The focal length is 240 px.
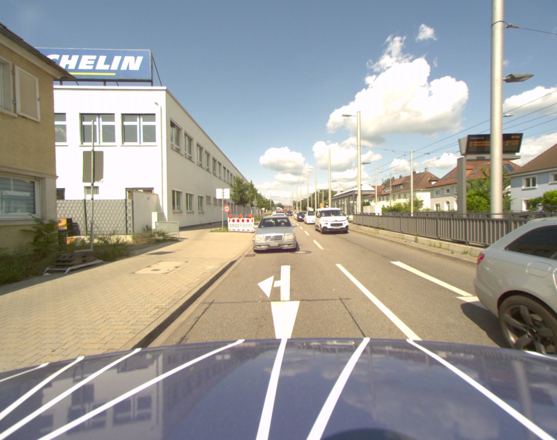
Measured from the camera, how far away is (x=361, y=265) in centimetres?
738

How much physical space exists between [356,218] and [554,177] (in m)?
28.4

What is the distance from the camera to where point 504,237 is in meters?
2.68

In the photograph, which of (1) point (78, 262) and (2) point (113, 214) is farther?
(2) point (113, 214)

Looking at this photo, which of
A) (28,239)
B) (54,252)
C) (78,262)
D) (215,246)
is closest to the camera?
(78,262)

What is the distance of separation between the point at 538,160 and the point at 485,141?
118 ft

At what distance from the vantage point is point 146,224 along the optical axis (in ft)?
51.5

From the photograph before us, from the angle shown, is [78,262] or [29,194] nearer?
[78,262]

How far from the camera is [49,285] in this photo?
5.50 m

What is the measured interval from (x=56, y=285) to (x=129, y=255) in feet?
10.7

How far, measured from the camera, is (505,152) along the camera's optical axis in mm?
7237

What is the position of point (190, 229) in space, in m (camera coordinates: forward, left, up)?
(21.53, 7.61, -0.83)

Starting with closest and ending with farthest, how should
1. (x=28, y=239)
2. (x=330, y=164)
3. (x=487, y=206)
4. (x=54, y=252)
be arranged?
(x=28, y=239)
(x=54, y=252)
(x=330, y=164)
(x=487, y=206)

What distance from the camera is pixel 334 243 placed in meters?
12.5

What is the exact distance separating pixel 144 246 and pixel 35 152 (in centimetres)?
557

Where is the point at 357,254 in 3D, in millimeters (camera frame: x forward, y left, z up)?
(9284, -3032, -1308)

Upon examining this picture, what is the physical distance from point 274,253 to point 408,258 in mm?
4948

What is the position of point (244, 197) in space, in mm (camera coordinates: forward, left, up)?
(26457, 3646, 2464)

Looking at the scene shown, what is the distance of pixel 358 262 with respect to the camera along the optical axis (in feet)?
25.5

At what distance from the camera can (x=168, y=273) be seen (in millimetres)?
6532

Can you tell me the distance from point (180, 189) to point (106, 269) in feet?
44.1

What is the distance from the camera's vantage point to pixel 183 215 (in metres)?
20.1

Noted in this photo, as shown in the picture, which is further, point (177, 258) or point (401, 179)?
point (401, 179)
